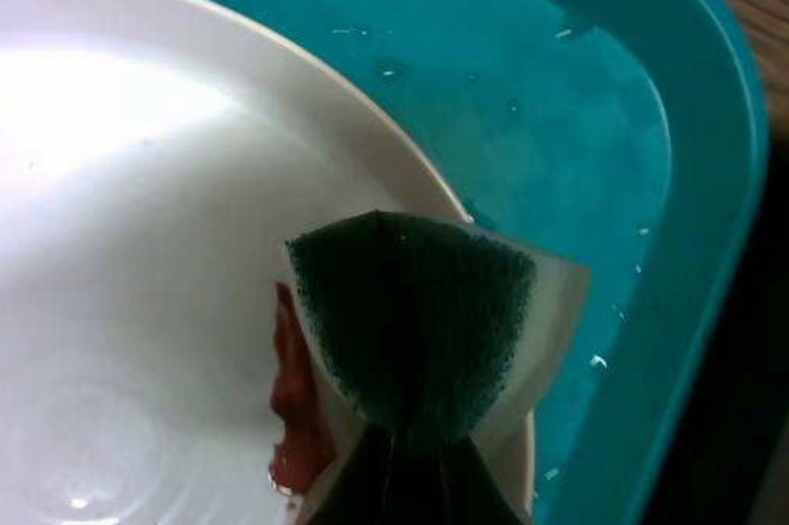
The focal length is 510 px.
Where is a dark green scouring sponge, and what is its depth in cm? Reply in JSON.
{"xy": [412, 285], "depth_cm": 9.2}
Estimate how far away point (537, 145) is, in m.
0.125
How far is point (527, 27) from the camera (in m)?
0.122
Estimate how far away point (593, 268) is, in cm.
12.9
